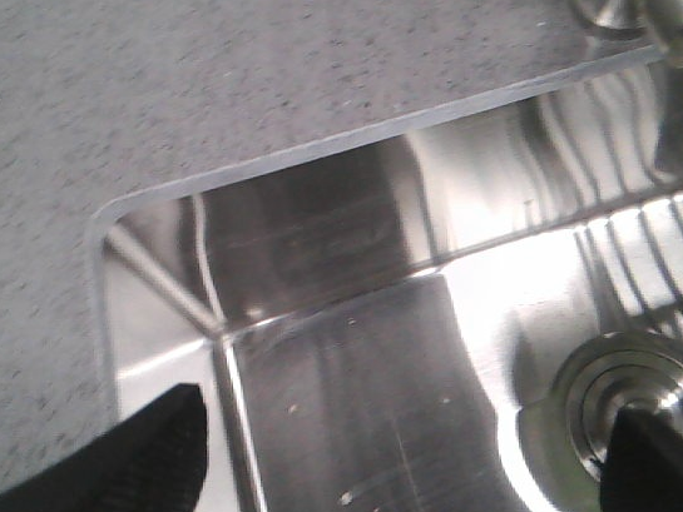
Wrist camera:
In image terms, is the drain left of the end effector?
no
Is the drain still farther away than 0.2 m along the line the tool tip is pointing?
yes
